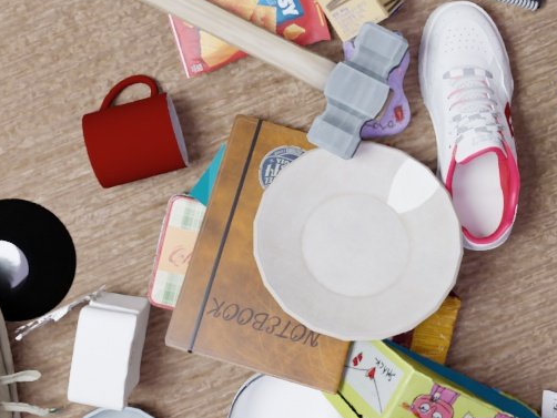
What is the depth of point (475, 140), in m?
0.90
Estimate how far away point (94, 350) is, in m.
0.92
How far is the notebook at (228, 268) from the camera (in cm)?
94.9
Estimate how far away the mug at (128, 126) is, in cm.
96.8
